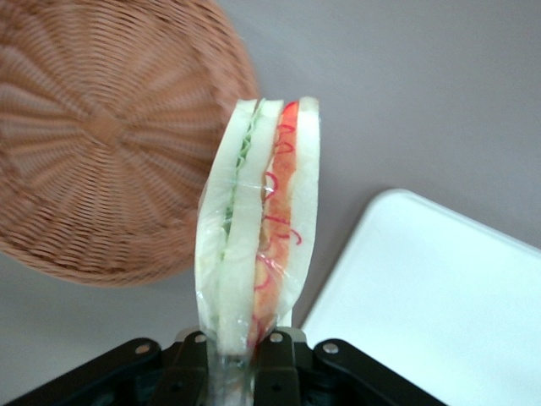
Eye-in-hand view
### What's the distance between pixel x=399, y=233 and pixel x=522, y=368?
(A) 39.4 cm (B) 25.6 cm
B

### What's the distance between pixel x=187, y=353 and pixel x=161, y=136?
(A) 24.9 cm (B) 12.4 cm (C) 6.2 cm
A

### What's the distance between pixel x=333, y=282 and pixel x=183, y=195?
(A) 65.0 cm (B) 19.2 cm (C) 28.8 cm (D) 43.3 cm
B

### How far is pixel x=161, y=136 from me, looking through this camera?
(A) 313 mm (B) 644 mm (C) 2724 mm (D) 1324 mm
A

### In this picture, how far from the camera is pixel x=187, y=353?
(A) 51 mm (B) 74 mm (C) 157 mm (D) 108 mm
D

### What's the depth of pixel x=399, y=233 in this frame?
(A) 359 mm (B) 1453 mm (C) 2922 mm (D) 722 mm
A

